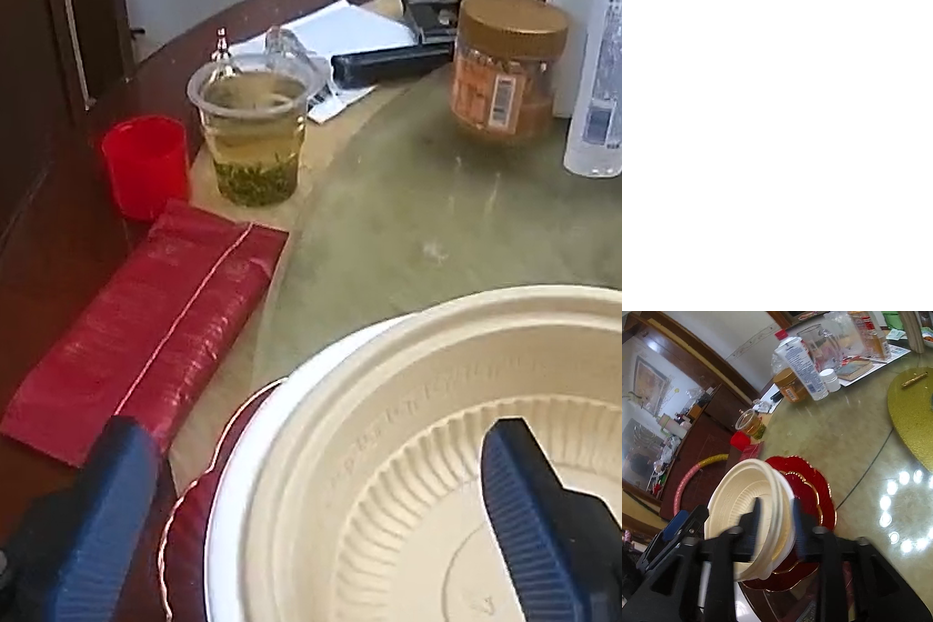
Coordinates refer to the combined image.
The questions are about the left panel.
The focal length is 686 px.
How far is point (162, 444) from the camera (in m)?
0.286
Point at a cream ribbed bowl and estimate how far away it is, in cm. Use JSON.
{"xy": [546, 389], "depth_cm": 18.9}
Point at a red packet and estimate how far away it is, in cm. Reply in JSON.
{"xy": [147, 343], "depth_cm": 31.8}
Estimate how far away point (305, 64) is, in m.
0.492
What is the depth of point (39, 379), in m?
0.303
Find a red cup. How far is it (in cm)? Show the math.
Position in the image: (144, 163)
Edges: (108, 181), (190, 157)
Size in the image = √((190 - 108)² + (181 - 157)²) = 85 px
Actual size ≈ 5.2 cm
Depth = focal length × actual size / size in the image = 686 × 5.2 / 85 = 42.0 cm
